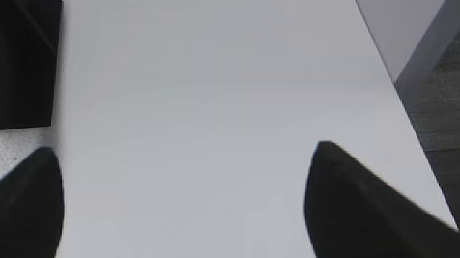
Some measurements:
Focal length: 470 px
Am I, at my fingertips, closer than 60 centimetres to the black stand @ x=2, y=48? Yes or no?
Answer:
yes
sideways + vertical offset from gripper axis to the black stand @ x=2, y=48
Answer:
left by 14.4 centimetres; down by 5.8 centimetres
